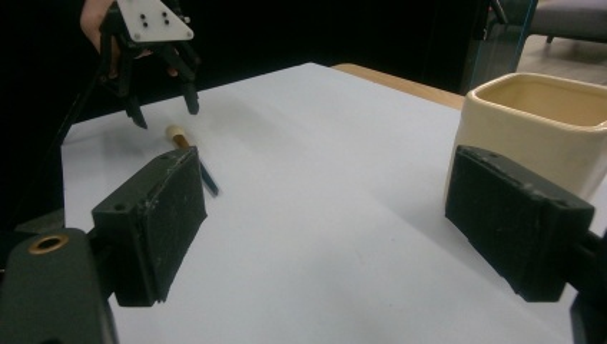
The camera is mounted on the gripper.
Query: please estimate depth for the cream square cup located at (534, 129)
A. 7.2 inches
B. 11.7 inches
C. 2.7 inches
D. 4.4 inches
Result: A. 7.2 inches
Query: Determine the distance from the cream square cup located at (534, 129) to the point at (138, 144).
A. 9.6 inches
B. 17.7 inches
C. 5.2 inches
D. 32.8 inches
Result: B. 17.7 inches
Query: Determine the distance from the point at (496, 20) to the point at (553, 103).
A. 194.4 inches
B. 68.7 inches
C. 115.6 inches
Result: B. 68.7 inches
Query: Tell me if the point at (122, 261) is farther away than the point at (553, 103).
A. Yes
B. No
Result: B. No
Query: From this vantage point, how far off is the point at (496, 20)?
A. 63.0 inches
B. 31.7 inches
Result: A. 63.0 inches
